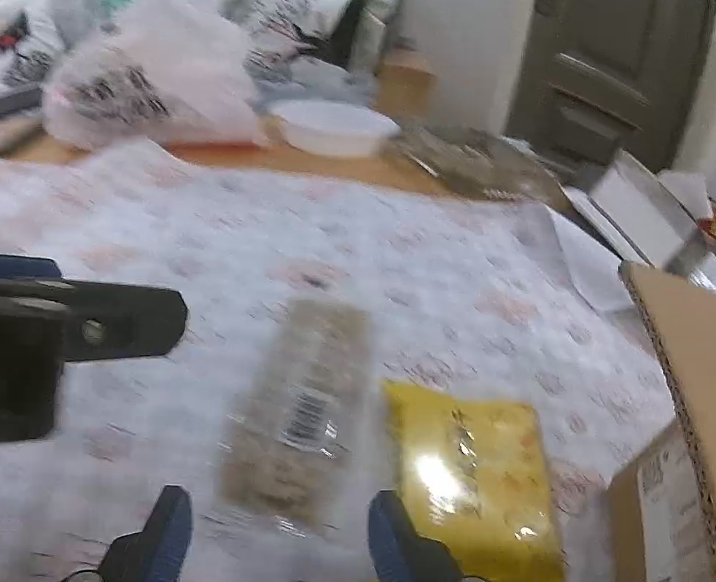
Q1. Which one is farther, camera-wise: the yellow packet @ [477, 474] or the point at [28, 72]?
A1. point at [28, 72]

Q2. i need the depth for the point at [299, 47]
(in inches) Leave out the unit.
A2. 52.5

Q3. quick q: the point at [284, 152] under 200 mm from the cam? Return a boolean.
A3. False

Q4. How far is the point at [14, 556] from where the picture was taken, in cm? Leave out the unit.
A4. 10.5

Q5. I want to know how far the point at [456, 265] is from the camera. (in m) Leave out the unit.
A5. 0.328

